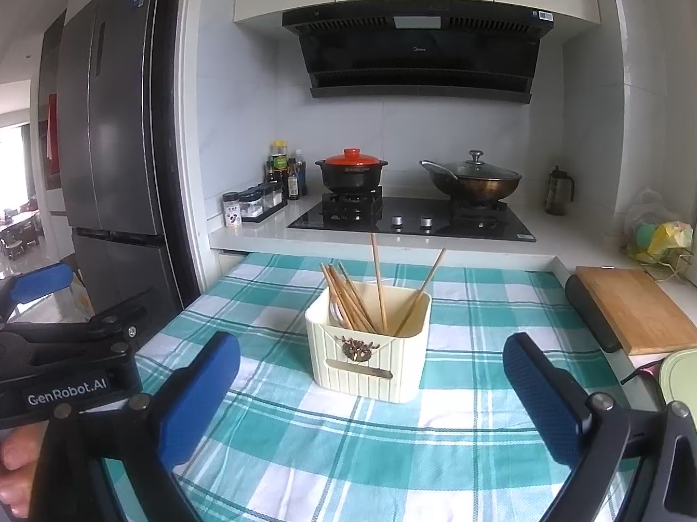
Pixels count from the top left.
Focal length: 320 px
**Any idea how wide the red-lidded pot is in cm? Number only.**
20.2

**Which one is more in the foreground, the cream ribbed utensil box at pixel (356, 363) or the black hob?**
cream ribbed utensil box

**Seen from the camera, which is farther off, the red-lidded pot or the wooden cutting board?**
red-lidded pot

